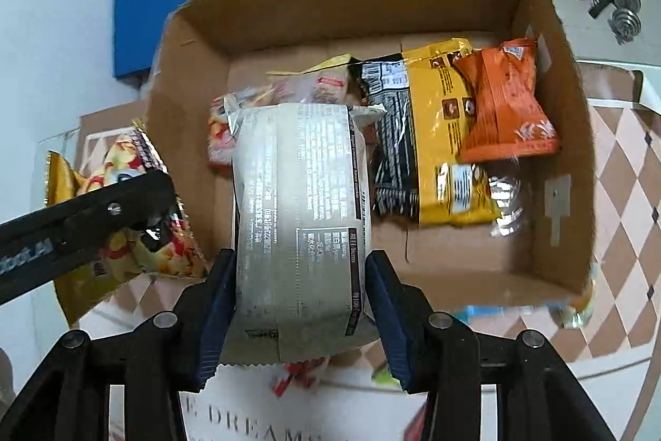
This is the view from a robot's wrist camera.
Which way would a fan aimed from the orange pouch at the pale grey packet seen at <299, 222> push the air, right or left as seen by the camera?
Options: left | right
left
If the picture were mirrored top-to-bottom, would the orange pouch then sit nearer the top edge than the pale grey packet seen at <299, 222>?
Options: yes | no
no
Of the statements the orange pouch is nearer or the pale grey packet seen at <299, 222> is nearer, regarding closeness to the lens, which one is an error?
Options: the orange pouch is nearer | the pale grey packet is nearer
the orange pouch is nearer
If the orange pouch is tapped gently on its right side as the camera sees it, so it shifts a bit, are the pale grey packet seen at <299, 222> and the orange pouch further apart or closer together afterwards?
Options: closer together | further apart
closer together
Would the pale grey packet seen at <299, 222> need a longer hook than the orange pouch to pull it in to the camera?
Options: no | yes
no
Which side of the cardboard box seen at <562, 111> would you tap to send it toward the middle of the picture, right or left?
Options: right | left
right
